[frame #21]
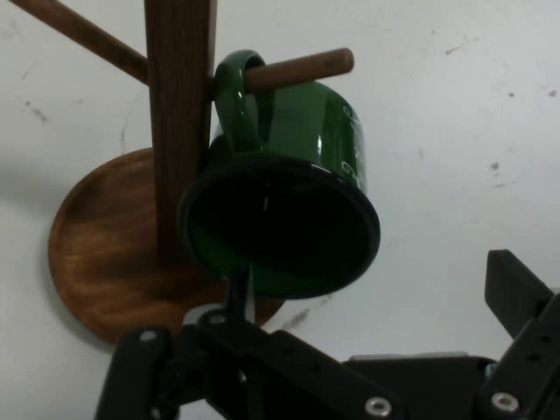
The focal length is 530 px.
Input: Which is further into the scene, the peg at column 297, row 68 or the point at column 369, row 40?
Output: point at column 369, row 40
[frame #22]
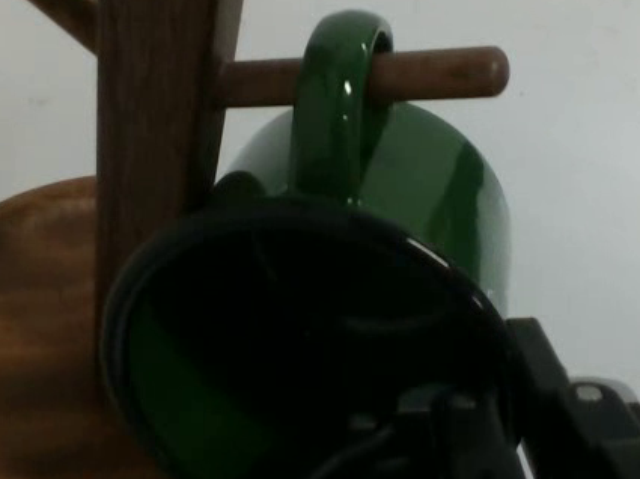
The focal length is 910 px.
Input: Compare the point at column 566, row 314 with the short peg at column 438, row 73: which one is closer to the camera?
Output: short peg at column 438, row 73
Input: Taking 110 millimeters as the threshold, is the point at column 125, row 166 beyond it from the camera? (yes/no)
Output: yes
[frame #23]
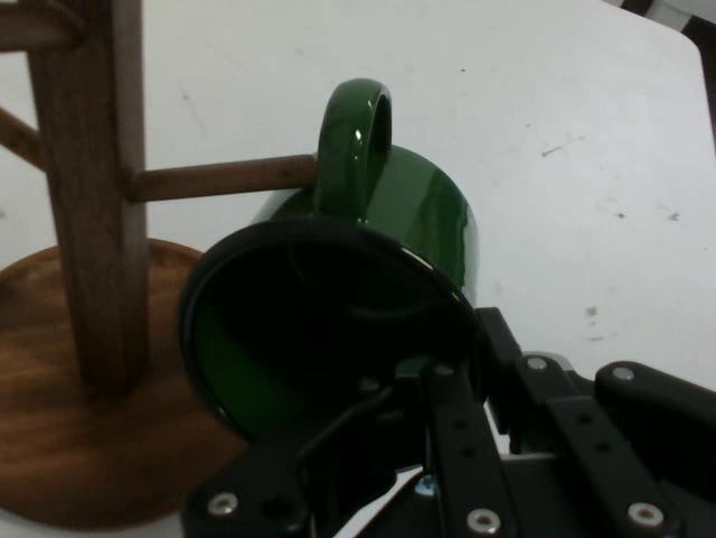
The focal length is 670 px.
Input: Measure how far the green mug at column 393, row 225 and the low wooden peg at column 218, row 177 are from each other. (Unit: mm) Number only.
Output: 67
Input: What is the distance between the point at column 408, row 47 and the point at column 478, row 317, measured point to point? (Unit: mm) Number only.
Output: 412
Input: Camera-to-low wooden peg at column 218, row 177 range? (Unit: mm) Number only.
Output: 209
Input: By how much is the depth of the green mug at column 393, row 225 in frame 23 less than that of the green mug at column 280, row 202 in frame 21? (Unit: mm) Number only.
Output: 119
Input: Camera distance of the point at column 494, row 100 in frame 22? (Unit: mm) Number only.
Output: 432
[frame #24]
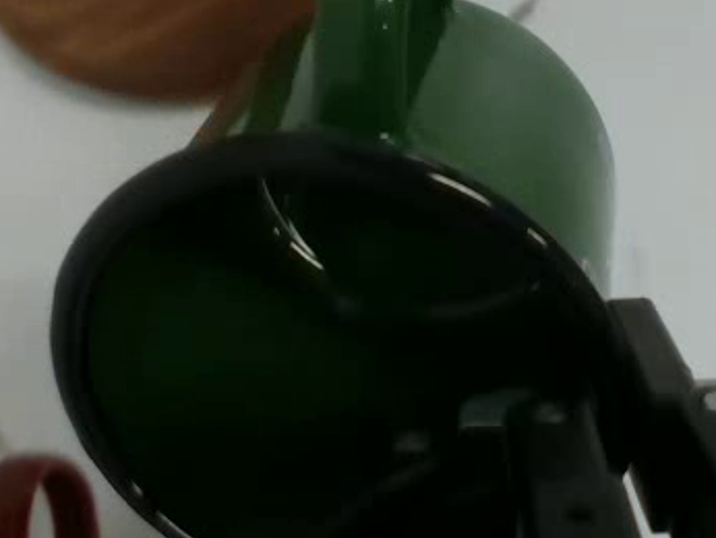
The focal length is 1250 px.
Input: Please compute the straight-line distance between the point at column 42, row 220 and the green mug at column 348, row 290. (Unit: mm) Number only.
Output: 189
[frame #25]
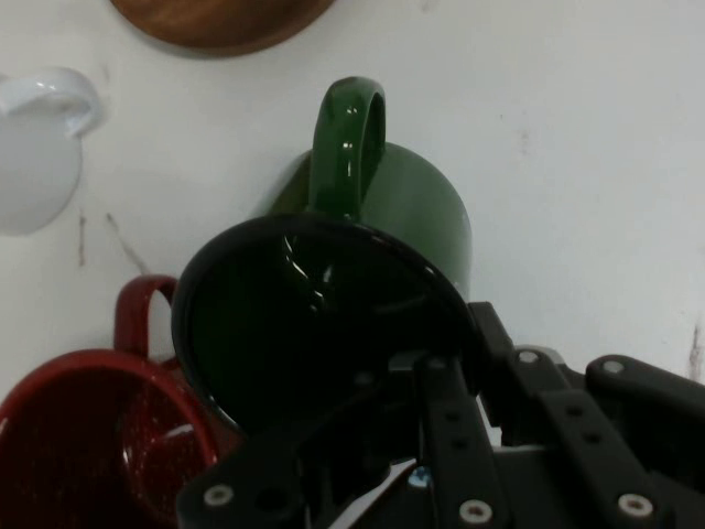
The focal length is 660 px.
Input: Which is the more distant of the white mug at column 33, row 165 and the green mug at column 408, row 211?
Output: white mug
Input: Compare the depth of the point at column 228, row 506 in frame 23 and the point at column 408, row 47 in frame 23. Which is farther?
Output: point at column 408, row 47 in frame 23
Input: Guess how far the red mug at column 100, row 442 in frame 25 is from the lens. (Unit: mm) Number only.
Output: 300
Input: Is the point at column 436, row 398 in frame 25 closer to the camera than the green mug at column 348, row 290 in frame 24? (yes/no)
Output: yes
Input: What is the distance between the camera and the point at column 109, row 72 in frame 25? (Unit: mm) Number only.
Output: 344
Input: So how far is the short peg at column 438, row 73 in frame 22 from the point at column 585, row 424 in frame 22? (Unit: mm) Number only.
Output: 73
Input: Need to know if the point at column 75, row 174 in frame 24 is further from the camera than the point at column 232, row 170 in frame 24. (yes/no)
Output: yes
